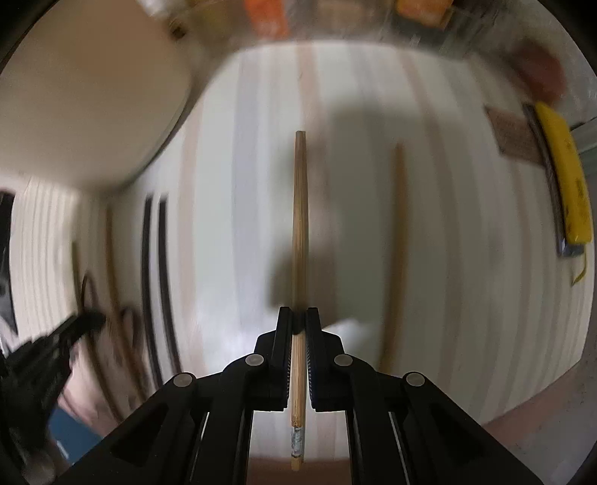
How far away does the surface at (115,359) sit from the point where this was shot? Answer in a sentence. The surface at (115,359) lies at roughly 13.5 cm from the camera.
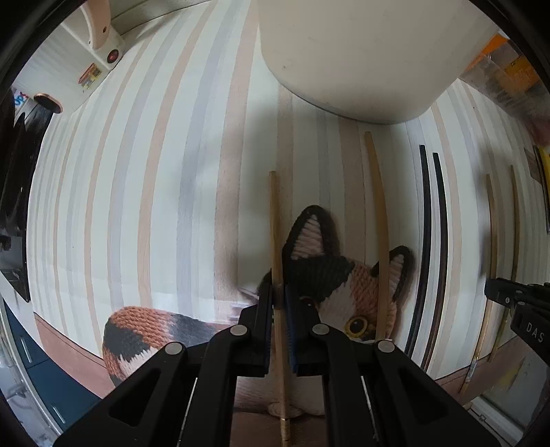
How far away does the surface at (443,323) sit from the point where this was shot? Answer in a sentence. The surface at (443,323) lies at roughly 12.3 cm from the camera.
